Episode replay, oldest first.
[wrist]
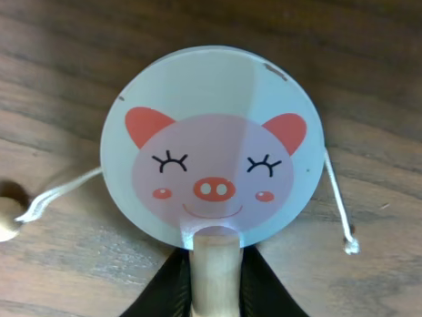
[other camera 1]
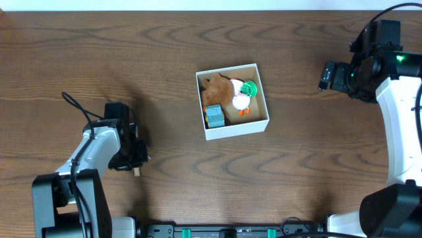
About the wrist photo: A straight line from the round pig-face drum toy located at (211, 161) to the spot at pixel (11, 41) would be 2 inches long.
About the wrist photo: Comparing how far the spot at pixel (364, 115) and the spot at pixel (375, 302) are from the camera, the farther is the spot at pixel (375, 302).
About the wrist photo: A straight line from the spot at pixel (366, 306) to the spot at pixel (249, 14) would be 4 inches long.
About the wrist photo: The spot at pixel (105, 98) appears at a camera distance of 3 inches.
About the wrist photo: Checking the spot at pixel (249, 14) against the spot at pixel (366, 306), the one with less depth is the spot at pixel (249, 14).
